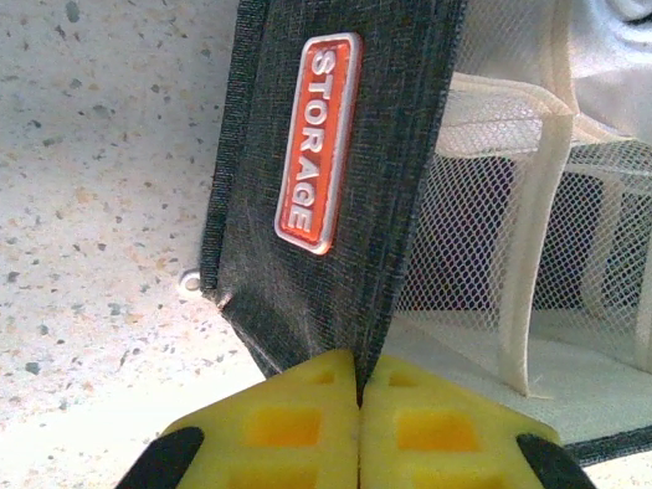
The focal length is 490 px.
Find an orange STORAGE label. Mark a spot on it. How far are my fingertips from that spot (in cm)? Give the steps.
Where the fingertips would meet: pixel (357, 380), depth ≈ 9.3 cm
Orange STORAGE label: pixel (324, 97), depth ≈ 10.2 cm
Forward = object depth - fingertip depth = 10.2 - 9.3 = 0.9 cm
Right of the fingertips ≈ -0.7 cm
Down from the fingertips ≈ -5.6 cm
Straight-line distance = √(forward² + right² + down²) = √(0.9² + (-0.7)² + (-5.6)²) = 5.7 cm
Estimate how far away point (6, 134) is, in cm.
13.3
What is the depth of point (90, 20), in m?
0.139
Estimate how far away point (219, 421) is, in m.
0.065
